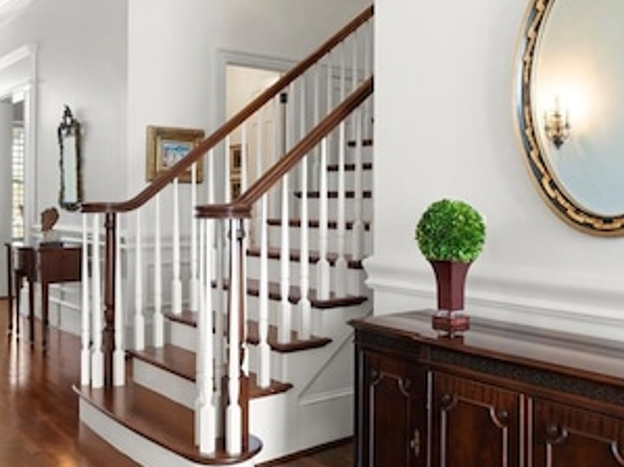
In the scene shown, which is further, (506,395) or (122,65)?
(122,65)

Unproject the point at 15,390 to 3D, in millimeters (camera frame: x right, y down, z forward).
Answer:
(-1845, 977, 4674)

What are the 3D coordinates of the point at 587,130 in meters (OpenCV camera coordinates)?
(0.90, -0.34, 2.33)

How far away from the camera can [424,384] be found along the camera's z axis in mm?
2440

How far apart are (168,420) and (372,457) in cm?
123

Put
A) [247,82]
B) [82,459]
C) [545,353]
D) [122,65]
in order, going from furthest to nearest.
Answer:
1. [247,82]
2. [122,65]
3. [82,459]
4. [545,353]

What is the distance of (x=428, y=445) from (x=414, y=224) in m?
0.95

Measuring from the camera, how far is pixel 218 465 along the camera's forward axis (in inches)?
119

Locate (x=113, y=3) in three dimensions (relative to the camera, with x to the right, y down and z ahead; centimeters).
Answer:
(-153, -179, 565)

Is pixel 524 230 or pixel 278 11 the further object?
pixel 278 11

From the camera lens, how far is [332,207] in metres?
4.87

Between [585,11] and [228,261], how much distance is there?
1690 mm

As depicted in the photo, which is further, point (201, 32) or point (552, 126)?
point (201, 32)

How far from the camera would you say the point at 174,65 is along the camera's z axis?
18.7 ft

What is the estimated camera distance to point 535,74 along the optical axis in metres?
2.48

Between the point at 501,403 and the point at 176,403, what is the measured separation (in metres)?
2.07

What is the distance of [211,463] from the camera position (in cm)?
302

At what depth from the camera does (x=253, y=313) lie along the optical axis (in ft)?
13.4

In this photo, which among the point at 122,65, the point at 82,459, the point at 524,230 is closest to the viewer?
the point at 524,230

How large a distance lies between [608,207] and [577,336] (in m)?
0.43

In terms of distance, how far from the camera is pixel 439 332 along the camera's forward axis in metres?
2.46

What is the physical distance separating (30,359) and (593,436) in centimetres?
459

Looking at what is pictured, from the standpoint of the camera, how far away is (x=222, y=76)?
19.6ft
